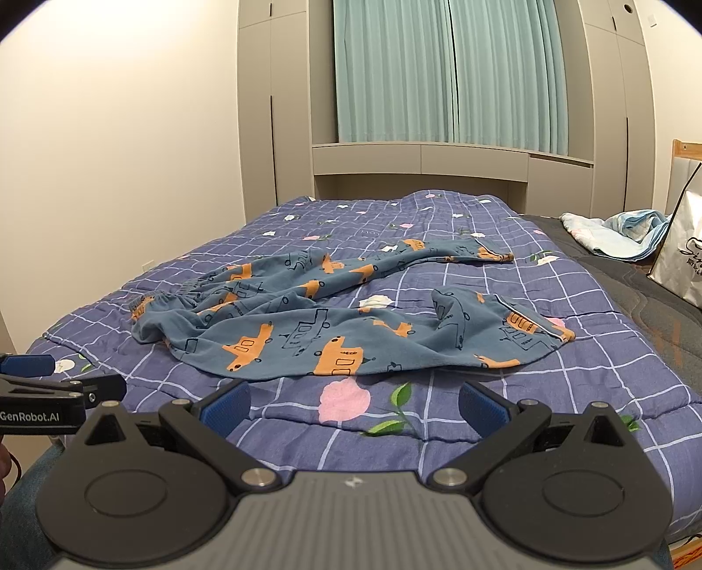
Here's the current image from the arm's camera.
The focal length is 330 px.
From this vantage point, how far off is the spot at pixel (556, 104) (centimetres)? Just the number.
165.9
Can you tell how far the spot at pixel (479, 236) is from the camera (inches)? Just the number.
29.6
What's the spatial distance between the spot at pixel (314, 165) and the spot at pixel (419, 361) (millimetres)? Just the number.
1896
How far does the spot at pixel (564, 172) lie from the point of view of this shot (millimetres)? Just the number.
1523
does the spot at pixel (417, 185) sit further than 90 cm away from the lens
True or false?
True.
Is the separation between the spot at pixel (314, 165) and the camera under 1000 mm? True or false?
False.
